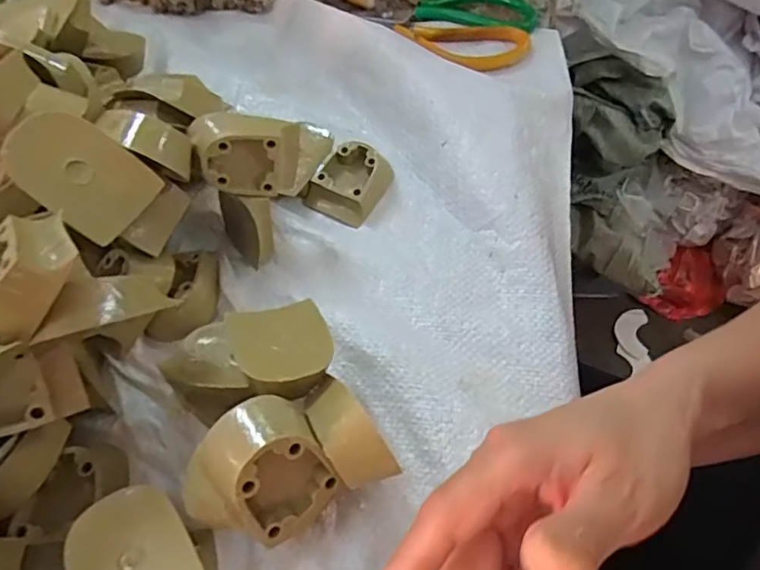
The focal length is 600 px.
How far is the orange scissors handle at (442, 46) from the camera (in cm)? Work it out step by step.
Edges: (393, 30), (530, 36)
Physical size ≈ 10.8 cm
Size in the image = √((530 - 393)² + (36 - 30)²) = 137 px
Depth = focal length · physical size / size in the image = 600 · 10.8 / 137 = 47.3 cm
